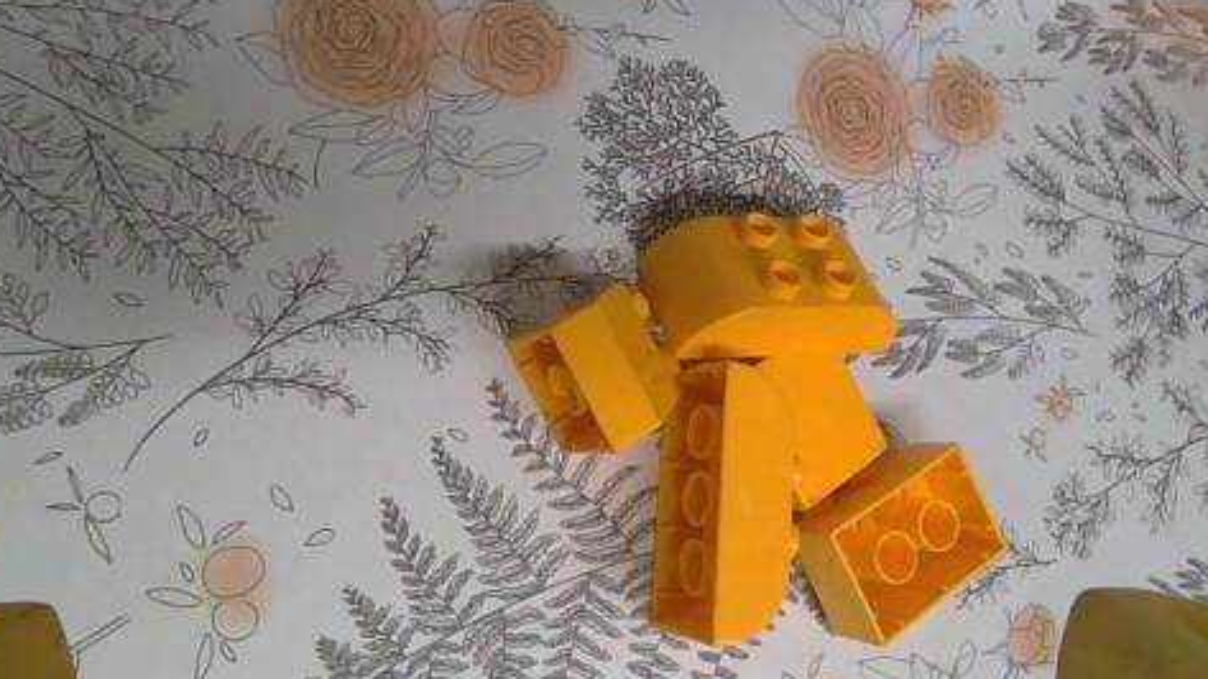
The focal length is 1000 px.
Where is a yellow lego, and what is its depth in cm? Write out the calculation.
Position in the image: (907, 529)
Opposite edges: (818, 599), (974, 484)
Size in pixels = √((974 - 818)² + (599 - 484)²) = 194 px
True size ≈ 5.2 cm
Depth = focal length × true size / size in pixels = 1000 × 5.2 / 194 = 26.8 cm
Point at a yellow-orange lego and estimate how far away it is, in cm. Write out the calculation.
Position in the image: (596, 371)
Opposite edges: (572, 315), (640, 441)
Size in pixels = √((640 - 572)² + (441 - 315)²) = 143 px
True size ≈ 3.2 cm
Depth = focal length × true size / size in pixels = 1000 × 3.2 / 143 = 22.4 cm
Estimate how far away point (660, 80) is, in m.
0.273
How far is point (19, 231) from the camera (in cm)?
21.1
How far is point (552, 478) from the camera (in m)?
0.244
